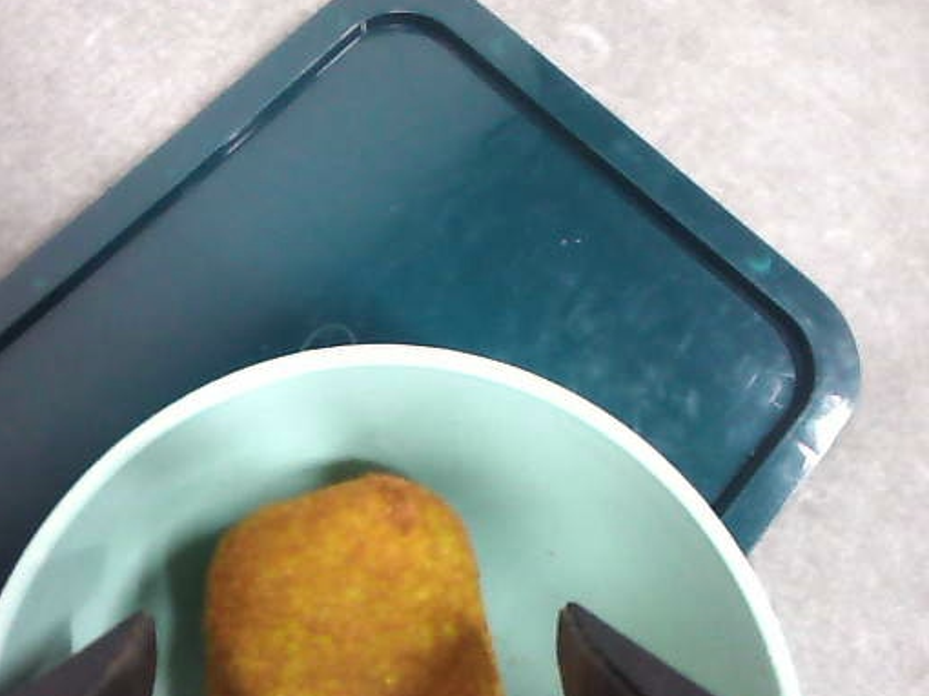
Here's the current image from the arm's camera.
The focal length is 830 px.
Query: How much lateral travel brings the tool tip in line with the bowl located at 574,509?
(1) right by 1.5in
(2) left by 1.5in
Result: 1
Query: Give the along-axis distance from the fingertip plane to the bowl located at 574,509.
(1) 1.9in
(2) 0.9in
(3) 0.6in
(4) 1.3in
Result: 4
